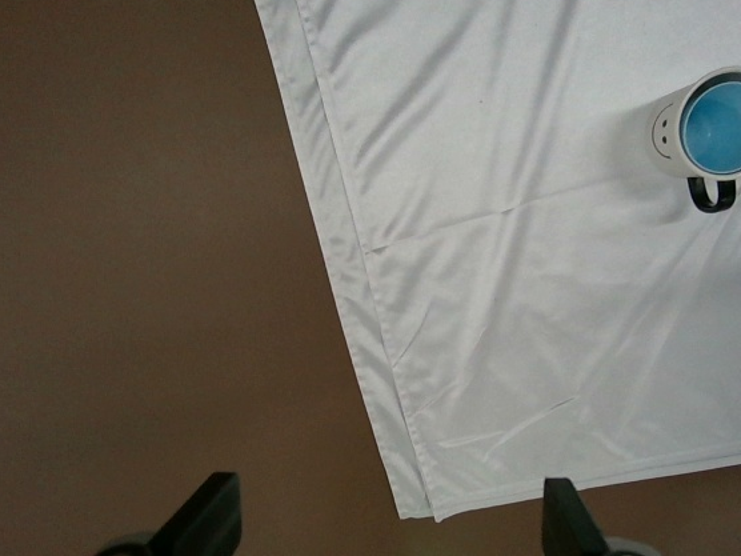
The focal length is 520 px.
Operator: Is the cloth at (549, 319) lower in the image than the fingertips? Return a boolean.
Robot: False.
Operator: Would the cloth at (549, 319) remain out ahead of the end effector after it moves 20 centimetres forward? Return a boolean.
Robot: true
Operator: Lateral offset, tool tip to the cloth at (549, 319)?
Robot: It comes to 14.9 centimetres to the right.
